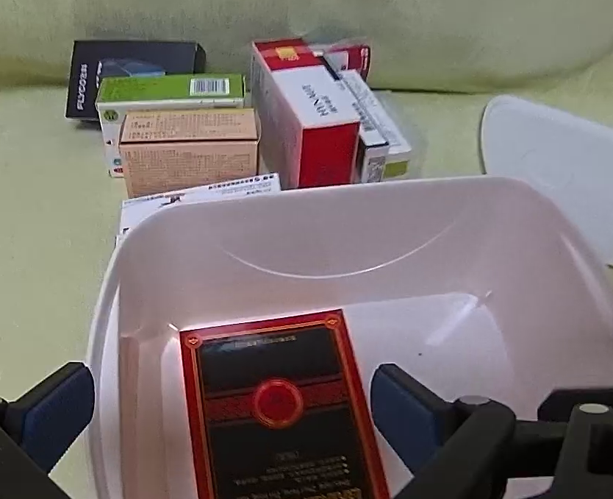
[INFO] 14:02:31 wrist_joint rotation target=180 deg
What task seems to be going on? Moving boxes into or out of a tub
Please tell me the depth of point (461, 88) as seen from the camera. about 60.1 centimeters
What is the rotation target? 180 deg
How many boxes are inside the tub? One
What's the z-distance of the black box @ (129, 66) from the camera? about 47.5 centimeters
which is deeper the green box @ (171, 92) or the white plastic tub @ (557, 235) the green box
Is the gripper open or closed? Open
